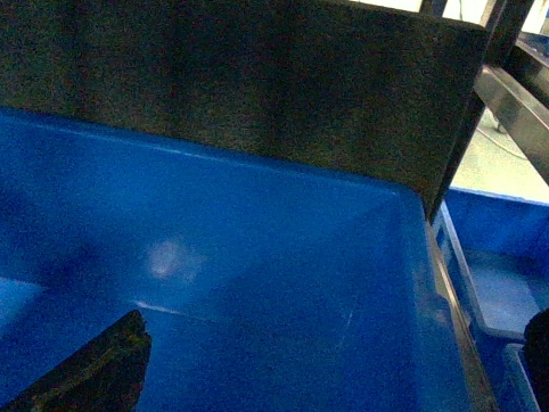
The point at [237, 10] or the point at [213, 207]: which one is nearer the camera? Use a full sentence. Looking at the point at [237, 10] and the point at [213, 207], the camera sits closer to the point at [237, 10].
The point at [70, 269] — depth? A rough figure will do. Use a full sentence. The point at [70, 269] lies at roughly 41 cm from the camera.
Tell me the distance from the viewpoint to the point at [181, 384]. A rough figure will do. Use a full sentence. From the viewpoint of this photo, the point at [181, 384] is 36 cm away.
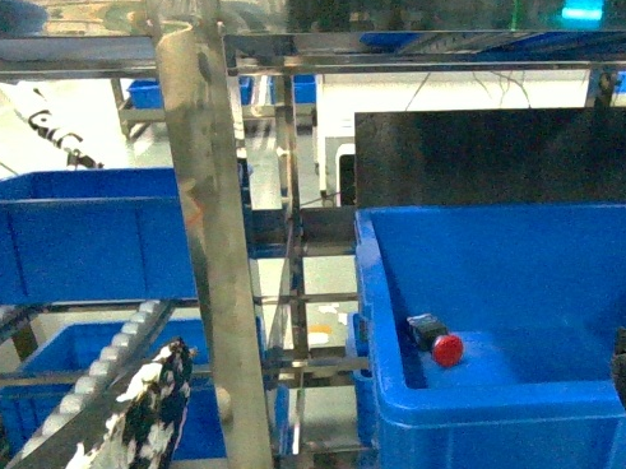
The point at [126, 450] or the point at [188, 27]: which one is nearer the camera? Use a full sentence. Looking at the point at [126, 450] and the point at [188, 27], the camera sits closer to the point at [126, 450].
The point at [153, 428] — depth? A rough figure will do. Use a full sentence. The point at [153, 428] lies at roughly 9 cm from the camera.
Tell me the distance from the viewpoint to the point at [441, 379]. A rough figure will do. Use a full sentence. From the viewpoint of this photo, the point at [441, 379] is 55 cm away.
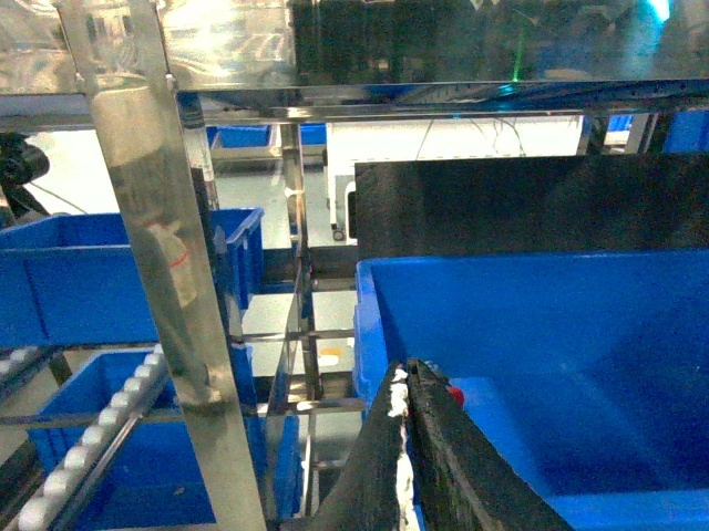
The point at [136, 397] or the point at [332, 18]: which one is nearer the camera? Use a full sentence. Looking at the point at [136, 397] and the point at [332, 18], the camera sits closer to the point at [332, 18].
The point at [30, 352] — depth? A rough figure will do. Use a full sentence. The point at [30, 352] lies at roughly 72 cm from the camera.
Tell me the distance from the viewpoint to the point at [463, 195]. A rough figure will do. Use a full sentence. From the viewpoint of this photo, the point at [463, 195] is 51 cm away.
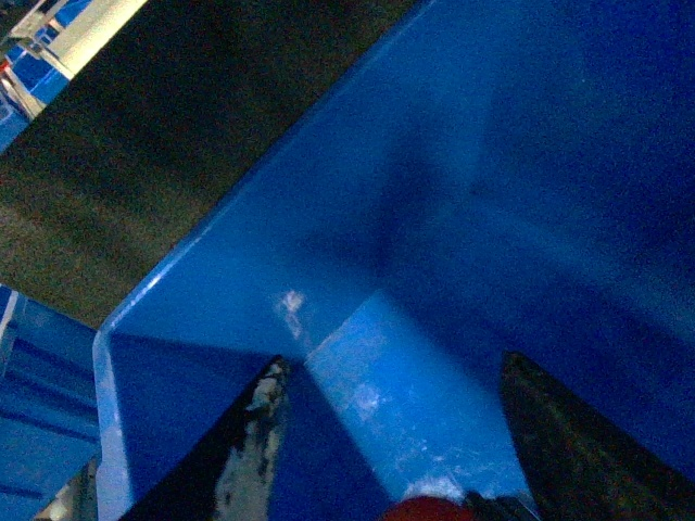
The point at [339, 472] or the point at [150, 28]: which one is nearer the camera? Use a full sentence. Looking at the point at [339, 472] and the point at [150, 28], the camera sits closer to the point at [150, 28].
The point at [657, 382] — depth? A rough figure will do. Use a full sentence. The point at [657, 382] lies at roughly 26 cm from the camera.
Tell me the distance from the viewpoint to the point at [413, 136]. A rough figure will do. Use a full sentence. From the viewpoint of this photo, the point at [413, 136] is 33 cm away.
